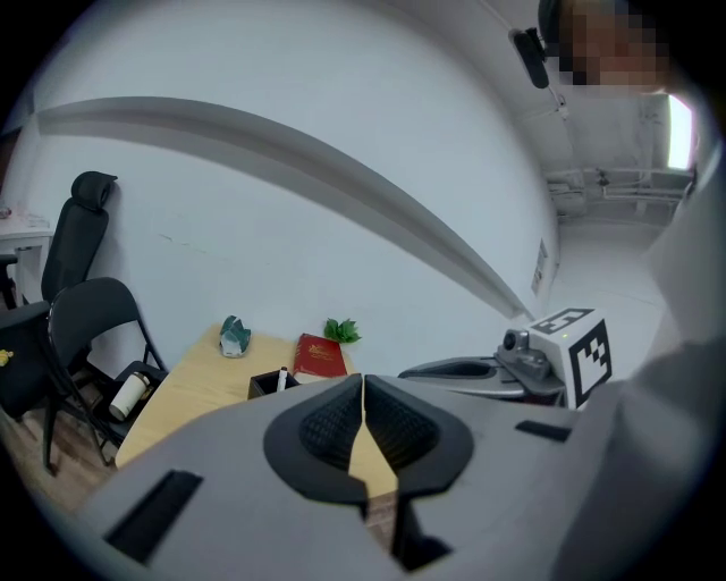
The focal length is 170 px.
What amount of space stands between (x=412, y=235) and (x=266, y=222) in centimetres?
68.0

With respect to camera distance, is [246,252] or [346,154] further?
[246,252]

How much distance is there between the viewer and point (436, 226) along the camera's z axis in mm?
777

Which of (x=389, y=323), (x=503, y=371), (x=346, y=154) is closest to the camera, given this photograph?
(x=503, y=371)

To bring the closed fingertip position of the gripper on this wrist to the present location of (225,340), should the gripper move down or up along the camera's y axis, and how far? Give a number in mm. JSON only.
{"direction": "down", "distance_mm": 101}

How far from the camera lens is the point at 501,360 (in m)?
0.142

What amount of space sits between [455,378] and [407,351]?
94.6 centimetres

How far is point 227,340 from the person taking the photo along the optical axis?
43.4cm

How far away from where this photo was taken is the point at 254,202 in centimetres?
55.3

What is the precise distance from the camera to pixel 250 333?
0.575 metres

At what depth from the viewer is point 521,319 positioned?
1608 millimetres

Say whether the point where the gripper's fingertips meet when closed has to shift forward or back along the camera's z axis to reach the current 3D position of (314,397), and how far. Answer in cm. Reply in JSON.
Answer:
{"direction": "back", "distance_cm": 3.6}

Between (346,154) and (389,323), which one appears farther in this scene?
(389,323)

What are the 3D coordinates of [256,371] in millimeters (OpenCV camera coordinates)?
(-330, 250, 451)

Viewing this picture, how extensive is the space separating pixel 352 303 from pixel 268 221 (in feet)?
1.647

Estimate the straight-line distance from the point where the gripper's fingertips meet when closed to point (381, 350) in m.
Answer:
0.867

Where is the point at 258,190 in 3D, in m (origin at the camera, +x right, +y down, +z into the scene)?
(-0.410, -0.390, 0.546)

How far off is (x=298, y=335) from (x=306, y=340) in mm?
70

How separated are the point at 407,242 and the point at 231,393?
91.1 centimetres

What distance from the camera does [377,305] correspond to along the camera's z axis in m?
0.853

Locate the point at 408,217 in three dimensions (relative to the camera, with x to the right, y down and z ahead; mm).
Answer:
(225, -369, 805)

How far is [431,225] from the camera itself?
0.782 meters

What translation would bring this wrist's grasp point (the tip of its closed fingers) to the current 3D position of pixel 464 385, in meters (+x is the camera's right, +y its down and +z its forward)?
(0.072, 0.022, 0.005)

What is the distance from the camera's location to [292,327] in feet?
2.341

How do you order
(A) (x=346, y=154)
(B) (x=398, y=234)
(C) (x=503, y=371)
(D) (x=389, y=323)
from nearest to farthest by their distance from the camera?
(C) (x=503, y=371) < (A) (x=346, y=154) < (B) (x=398, y=234) < (D) (x=389, y=323)

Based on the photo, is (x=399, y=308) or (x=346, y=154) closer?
(x=346, y=154)

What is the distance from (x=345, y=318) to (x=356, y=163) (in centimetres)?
64.8
